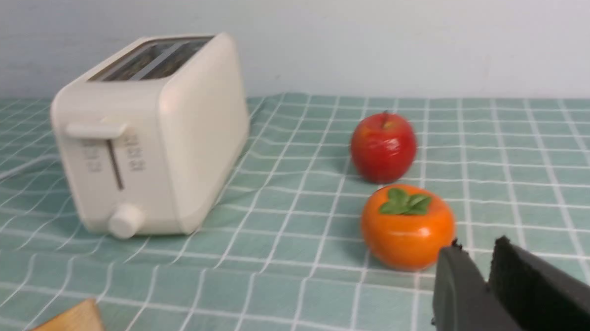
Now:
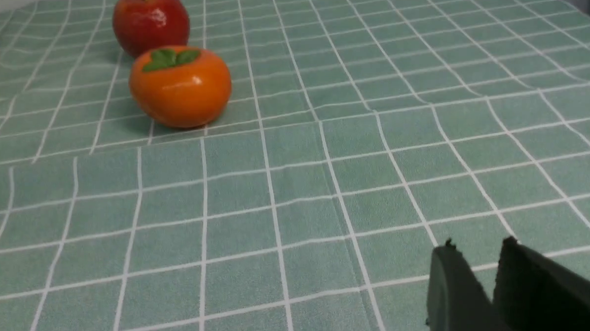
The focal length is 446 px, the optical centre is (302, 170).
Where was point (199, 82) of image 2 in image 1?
[426, 234]
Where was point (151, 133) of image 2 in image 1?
[365, 264]
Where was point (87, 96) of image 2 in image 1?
[314, 205]
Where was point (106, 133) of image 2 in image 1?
[327, 252]
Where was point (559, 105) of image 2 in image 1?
out of view
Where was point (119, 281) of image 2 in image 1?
out of view
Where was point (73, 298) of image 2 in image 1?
out of view
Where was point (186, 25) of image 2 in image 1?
[414, 155]
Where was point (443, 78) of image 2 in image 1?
out of view
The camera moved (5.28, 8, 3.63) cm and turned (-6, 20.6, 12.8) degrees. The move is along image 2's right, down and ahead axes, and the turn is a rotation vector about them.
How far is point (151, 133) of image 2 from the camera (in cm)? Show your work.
In image 1: (365, 264)
Lens distortion: small
With the camera's turn undone = (365, 264) rotated by (6, -20.6, -12.8) degrees = (218, 218)
Disparity in y = 218 - 133 = 85 px
Pixels from centre = 218 - 170 = 48 px
Depth = (focal length * move down - pixels from centre * move ahead) / disparity = (446 * 8 - 48 * 3.63) / 85 = (3568 - 174.24) / 85 = 3393.76 / 85 = 39.9 cm
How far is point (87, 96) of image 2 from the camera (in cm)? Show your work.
In image 1: (314, 205)
Lens distortion: small
With the camera's turn undone = (314, 205) rotated by (6, -20.6, -12.8) degrees = (152, 174)
Disparity in y = 174 - 96 = 78 px
Pixels from centre = 174 - 170 = 4 px
Depth = (focal length * move down - pixels from centre * move ahead) / disparity = (446 * 8 - 4 * 3.63) / 78 = (3568 - 14.52) / 78 = 3553.48 / 78 = 45.6 cm
